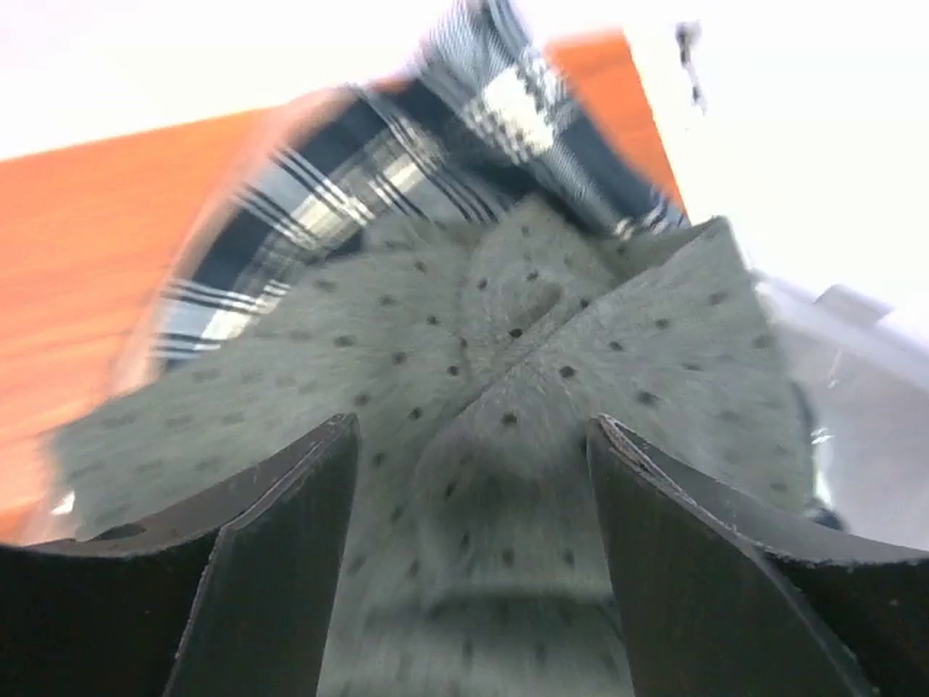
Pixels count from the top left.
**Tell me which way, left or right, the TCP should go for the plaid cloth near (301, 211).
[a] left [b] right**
a

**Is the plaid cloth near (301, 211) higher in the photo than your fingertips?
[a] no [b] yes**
b

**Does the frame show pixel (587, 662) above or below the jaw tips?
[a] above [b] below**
b

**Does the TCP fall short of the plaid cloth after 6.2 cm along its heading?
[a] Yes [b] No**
a

